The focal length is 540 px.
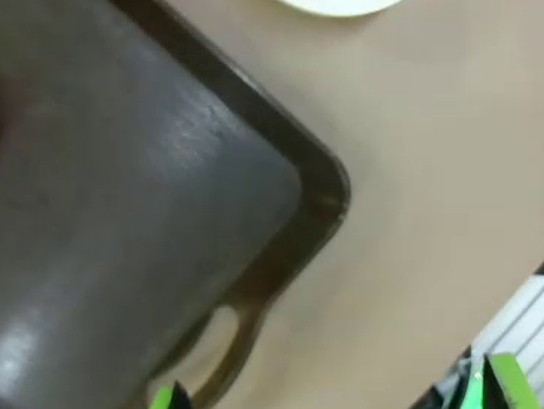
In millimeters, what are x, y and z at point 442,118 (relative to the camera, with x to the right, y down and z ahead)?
(98, -50, 299)

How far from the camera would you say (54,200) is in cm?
28.8

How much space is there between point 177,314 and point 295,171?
107mm

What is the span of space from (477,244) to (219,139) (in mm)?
168

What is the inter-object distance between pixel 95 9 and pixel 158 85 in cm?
5.6

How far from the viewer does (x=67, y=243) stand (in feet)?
0.962

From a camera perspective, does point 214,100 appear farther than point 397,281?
No

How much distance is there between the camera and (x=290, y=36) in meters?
0.284

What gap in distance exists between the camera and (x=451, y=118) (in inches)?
11.77

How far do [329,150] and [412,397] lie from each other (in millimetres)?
179

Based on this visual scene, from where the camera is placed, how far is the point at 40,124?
0.280 m

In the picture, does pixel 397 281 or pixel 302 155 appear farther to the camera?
pixel 397 281

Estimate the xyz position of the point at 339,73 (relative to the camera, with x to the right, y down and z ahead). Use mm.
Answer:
(37, -72, 290)

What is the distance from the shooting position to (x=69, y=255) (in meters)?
0.295

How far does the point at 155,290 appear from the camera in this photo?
304mm

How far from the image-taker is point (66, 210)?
0.290 m

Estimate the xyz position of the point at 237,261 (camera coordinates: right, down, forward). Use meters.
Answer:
(-0.020, 0.032, 0.305)

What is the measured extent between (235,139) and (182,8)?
0.078 m

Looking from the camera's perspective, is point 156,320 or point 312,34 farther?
point 156,320

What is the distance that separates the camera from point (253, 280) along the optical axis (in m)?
0.299

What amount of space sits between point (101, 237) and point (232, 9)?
0.476 feet
